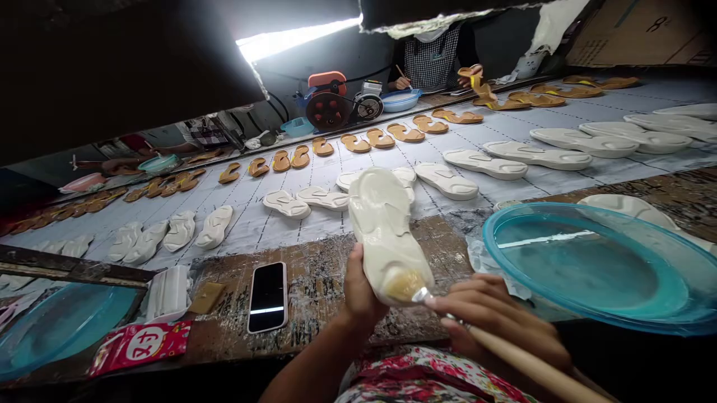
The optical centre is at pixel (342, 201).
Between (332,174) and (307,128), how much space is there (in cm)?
64.0

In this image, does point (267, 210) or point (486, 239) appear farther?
point (267, 210)

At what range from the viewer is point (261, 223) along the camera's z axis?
1.996ft

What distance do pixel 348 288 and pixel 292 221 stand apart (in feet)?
1.389

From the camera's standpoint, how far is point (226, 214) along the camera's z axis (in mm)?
677

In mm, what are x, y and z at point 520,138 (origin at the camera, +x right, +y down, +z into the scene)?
(629, -296, 629)

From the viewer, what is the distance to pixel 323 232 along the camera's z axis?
0.504 metres

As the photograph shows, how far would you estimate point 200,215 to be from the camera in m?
0.740

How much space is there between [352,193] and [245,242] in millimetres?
476

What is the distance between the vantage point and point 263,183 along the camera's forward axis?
826 millimetres

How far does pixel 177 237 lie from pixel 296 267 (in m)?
0.536

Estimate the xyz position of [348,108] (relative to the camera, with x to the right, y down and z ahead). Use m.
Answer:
(0.039, -0.631, 0.911)

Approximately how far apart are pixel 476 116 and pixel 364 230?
0.989 metres

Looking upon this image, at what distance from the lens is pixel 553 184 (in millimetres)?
460

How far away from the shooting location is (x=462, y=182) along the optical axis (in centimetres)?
49.3

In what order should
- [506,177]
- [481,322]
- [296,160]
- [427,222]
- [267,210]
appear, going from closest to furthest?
[481,322] < [427,222] < [506,177] < [267,210] < [296,160]

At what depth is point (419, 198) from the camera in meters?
0.527

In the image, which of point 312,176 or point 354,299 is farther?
point 312,176

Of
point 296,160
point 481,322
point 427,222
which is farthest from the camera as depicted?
point 296,160

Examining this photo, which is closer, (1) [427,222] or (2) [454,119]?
(1) [427,222]

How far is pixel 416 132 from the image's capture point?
2.682ft

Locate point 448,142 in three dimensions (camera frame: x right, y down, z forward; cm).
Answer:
(42.4, -30.9, 70.6)

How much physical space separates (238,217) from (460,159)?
821 millimetres
